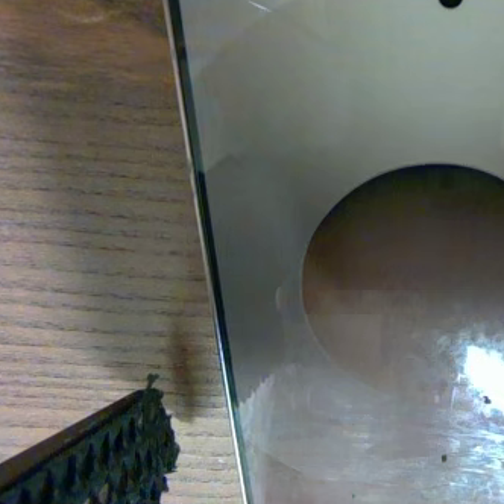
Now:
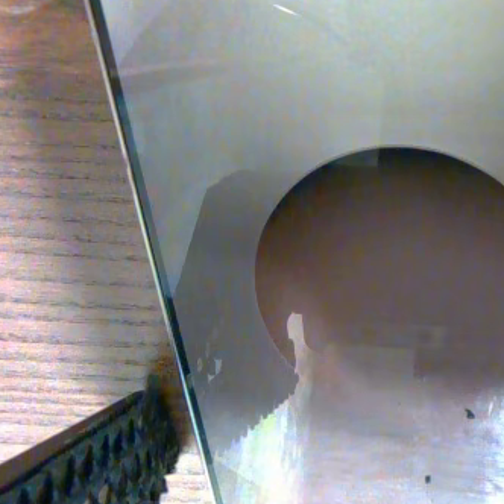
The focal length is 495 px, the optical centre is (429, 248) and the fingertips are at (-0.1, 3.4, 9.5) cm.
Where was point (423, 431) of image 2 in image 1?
[443, 415]
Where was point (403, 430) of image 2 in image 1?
[424, 413]
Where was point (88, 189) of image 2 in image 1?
[139, 187]
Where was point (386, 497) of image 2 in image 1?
[404, 474]
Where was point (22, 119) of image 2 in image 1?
[80, 120]
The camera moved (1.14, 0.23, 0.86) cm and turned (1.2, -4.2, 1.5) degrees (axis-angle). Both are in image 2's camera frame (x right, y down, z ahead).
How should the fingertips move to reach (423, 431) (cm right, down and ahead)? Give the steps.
Same point in image 1: (443, 415)
Lens distortion: small
Corrected for the turn = (443, 415) rotated by (-1.2, 4.2, -1.5) degrees = (484, 427)
Parallax in x = 484 - 423 = 61 px
Pixels from centre = 484 - 429 = 55 px
Depth = (focal length * move right - pixels from centre * move ahead) / parallax = (495 * 1.14 - 55 * 0.86) / 61 = (564.3 - 47.3) / 61 = 517 / 61 = 8.5 cm
Right of the camera = (x - centre x) * depth / focal length = (423 - 429) * 8.5 / 495 = -0.1 cm
Down from the camera = (y - centre y) * depth / focal length = (431 - 248) * 8.5 / 495 = 3.1 cm
Offset = (right, down, depth) - fingertips = (-0.1, 3.1, 8.5) - (-0.1, 3.4, 9.5) = (0.0, -0.3, -1.0) cm
Would the fingertips close on that exact spot? yes
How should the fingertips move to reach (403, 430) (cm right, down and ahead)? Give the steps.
Same point in image 1: (424, 413)
Lens distortion: small
Corrected for the turn = (424, 413) rotated by (-1.2, 4.2, -1.5) degrees = (465, 425)
Parallax in x = 465 - 403 = 62 px
Pixels from centre = 465 - 429 = 36 px
Depth = (focal length * move right - pixels from centre * move ahead) / parallax = (495 * 1.14 - 36 * 0.86) / 62 = (564.3 - 30.96) / 62 = 533.34 / 62 = 8.6 cm
Right of the camera = (x - centre x) * depth / focal length = (403 - 429) * 8.6 / 495 = -0.5 cm
Down from the camera = (y - centre y) * depth / focal length = (430 - 248) * 8.6 / 495 = 3.2 cm
Offset = (right, down, depth) - fingertips = (-0.5, 3.2, 8.6) - (-0.1, 3.4, 9.5) = (-0.4, -0.2, -0.9) cm
Would the fingertips close on that exact spot? yes
